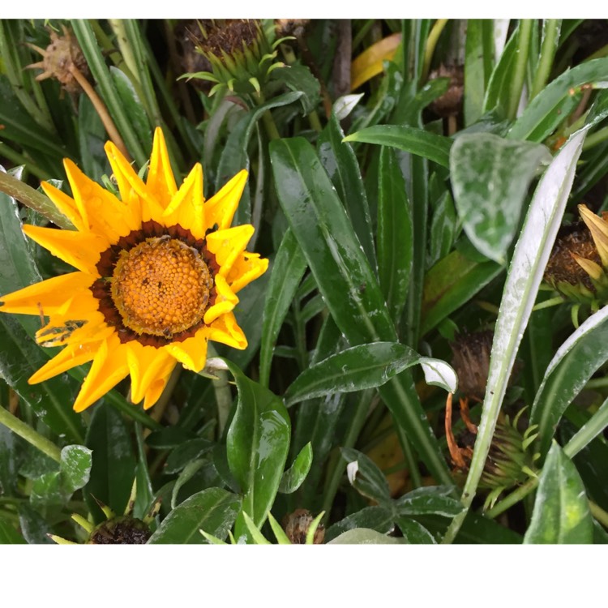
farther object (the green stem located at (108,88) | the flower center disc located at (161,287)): The green stem
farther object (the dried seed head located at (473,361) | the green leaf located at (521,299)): The dried seed head
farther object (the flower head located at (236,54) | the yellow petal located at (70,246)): The flower head
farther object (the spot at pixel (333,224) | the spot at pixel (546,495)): The spot at pixel (333,224)
